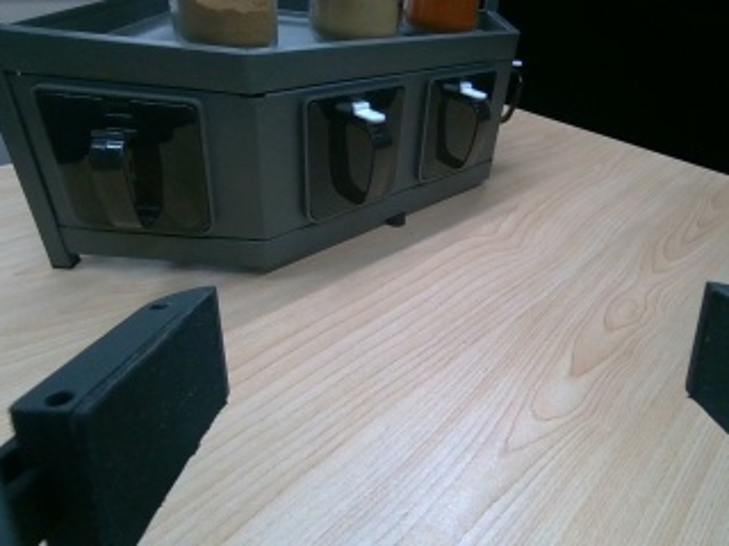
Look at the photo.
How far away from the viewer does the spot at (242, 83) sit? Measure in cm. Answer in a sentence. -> From the viewpoint of this photo, the spot at (242, 83) is 26.3 centimeters away.
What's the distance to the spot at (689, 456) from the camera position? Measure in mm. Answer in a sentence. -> From where the picture was taken, the spot at (689, 456) is about 223 millimeters away.
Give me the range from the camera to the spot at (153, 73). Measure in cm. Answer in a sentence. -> Seen from the camera, the spot at (153, 73) lies at a depth of 26.4 centimeters.
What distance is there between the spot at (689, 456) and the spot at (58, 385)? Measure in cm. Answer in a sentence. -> A straight line from the spot at (689, 456) to the spot at (58, 385) would be 26.0 centimeters long.
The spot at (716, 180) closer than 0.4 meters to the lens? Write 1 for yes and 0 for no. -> 0
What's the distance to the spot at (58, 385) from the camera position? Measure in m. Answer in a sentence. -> Seen from the camera, the spot at (58, 385) lies at a depth of 0.065 meters.
